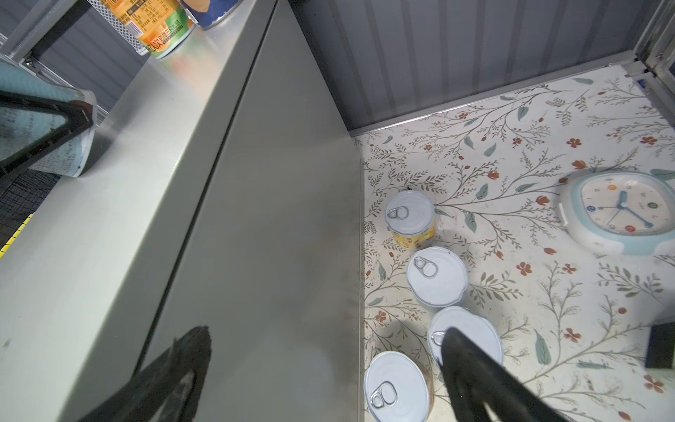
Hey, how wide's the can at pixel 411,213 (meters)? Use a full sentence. Measured across, the can at pixel 411,213 comes to 0.072 m.
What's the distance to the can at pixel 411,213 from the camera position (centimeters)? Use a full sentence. From the viewpoint of this photo, the can at pixel 411,213 is 37.1 cm away.
